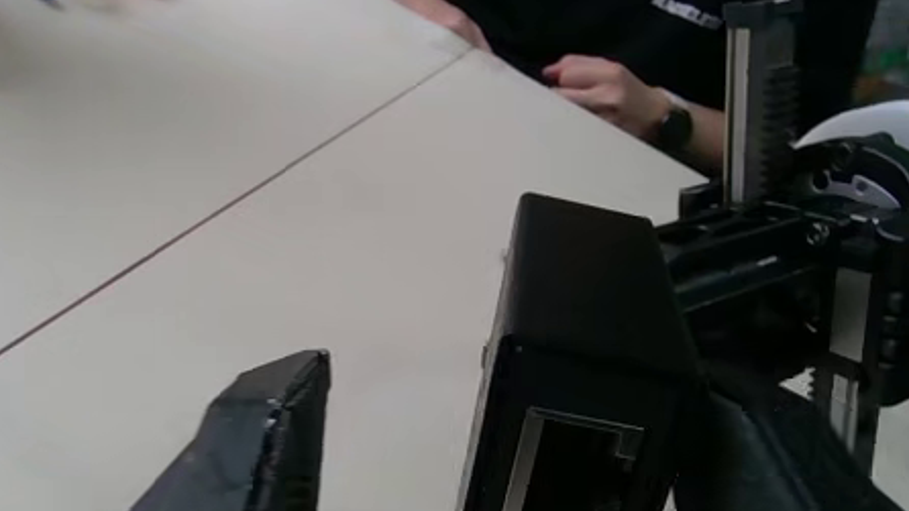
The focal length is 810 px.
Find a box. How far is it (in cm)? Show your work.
Pixel: (567, 499)
Edge pixels: (467, 465), (662, 507)
Apparent size = sqrt((662 - 467)^2 + (507 - 465)^2) = 199 px
True size ≈ 2.2 cm
Depth = focal length * true size / apparent size = 810 * 2.2 / 199 = 9.0 cm
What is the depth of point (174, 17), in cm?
49.8
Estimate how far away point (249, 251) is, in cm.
34.7
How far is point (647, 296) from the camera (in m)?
0.097
